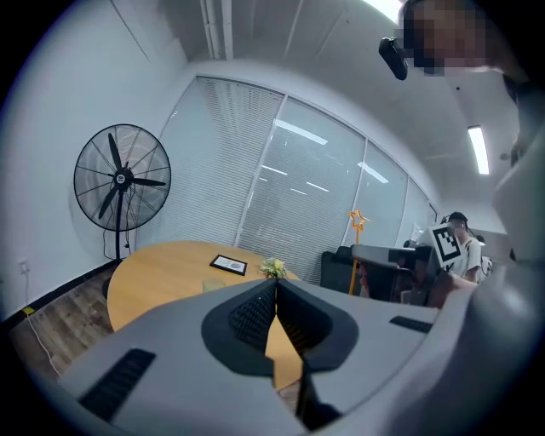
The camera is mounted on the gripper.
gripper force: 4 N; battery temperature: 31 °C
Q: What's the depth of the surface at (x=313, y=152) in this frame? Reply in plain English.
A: It's about 1.191 metres away.
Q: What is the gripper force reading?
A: 4 N
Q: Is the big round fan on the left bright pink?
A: No, it's black.
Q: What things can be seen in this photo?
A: A fan, a table, flowers, a framed item, glass panels with blinds, people and a gripper.
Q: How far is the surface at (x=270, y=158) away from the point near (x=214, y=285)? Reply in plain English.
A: 1.100 metres or so.
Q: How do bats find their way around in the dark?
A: Many bats make high-pitched sounds and listen for the echoes.
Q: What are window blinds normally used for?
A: They are used to block light and give privacy.
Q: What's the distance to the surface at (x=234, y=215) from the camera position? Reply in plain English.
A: 1.134 metres.
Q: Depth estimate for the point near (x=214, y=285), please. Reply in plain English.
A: Maybe 0.368 metres.
